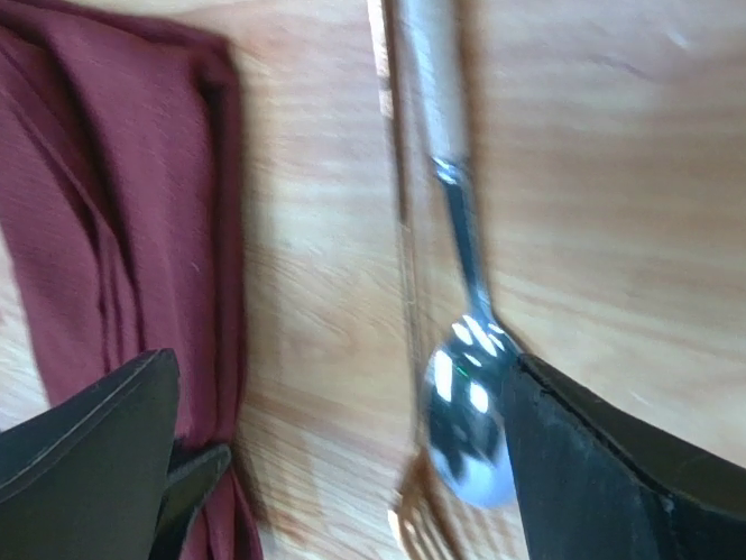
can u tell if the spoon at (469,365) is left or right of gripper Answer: right
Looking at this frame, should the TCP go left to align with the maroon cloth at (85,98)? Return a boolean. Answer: true
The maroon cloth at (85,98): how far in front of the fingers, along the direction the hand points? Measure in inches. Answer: 5.2 in
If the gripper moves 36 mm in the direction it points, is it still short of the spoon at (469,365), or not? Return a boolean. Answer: false
